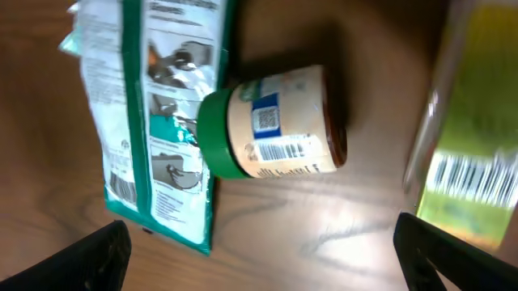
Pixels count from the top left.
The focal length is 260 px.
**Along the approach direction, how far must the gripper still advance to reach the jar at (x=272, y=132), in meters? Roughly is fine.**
0.06

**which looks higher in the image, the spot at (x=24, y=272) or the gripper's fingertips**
the gripper's fingertips

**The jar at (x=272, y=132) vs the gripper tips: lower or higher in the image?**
higher

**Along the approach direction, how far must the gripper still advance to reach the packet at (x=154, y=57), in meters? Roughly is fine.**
0.13

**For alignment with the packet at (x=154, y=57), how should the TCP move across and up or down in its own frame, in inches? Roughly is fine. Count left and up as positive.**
[3, 2]

